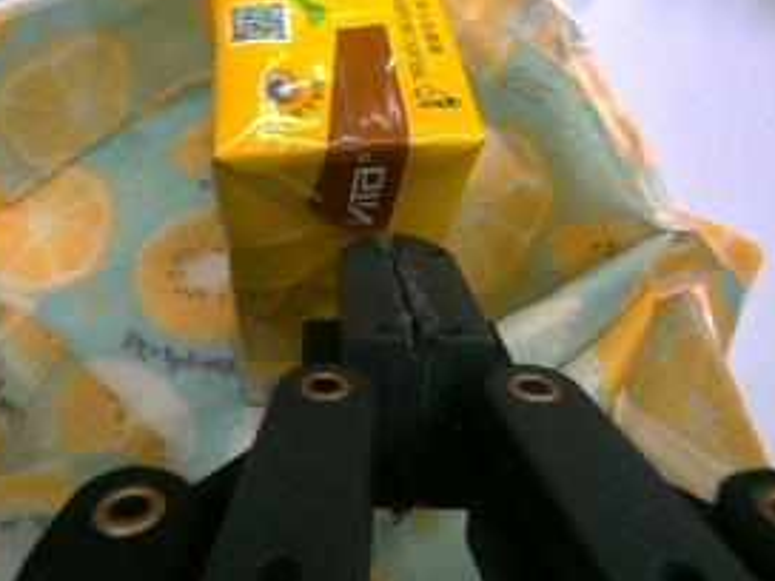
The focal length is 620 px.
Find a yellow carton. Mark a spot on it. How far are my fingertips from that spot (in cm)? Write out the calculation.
Where the fingertips would meet: at (389, 288), depth: about 11.4 cm
Yellow carton: at (346, 118), depth: about 9.1 cm
Forward = object depth - fingertip depth = 9.1 - 11.4 = -2.3 cm
Right of the fingertips: about -0.8 cm
Down from the fingertips: about -2.6 cm
Total distance = sqrt(forward^2 + right^2 + down^2) = sqrt((-2.3)^2 + (-0.8)^2 + (-2.6)^2) = 3.6 cm
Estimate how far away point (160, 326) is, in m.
0.18
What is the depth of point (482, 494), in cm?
7.4
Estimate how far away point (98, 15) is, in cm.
16.6
